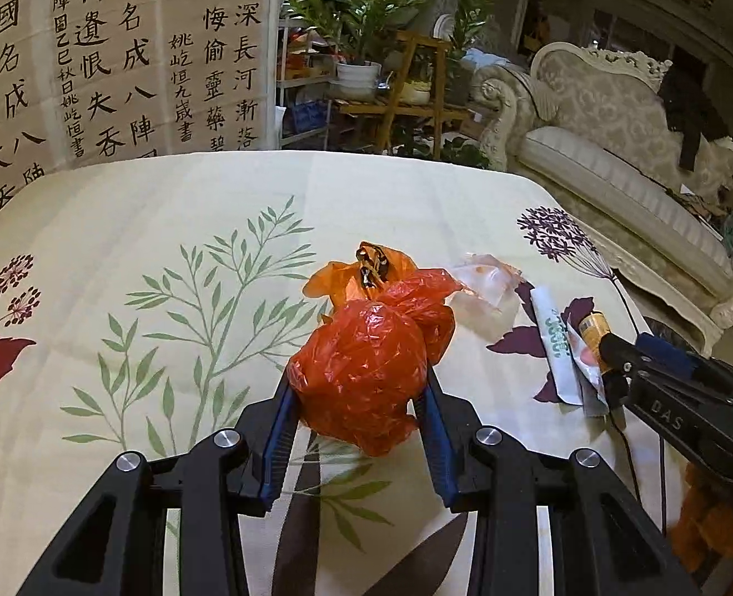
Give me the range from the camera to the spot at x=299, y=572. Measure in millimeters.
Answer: The camera is 108 millimeters from the spot at x=299, y=572.
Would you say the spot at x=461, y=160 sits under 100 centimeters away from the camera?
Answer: no
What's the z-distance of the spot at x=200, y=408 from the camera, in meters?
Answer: Maybe 0.155 meters.
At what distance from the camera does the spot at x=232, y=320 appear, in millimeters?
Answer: I'd estimate 197 millimeters.
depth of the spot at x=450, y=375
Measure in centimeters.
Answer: Maybe 19.0 centimeters.
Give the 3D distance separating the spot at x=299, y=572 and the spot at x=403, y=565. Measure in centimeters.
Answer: Straight line: 4.5 centimeters.
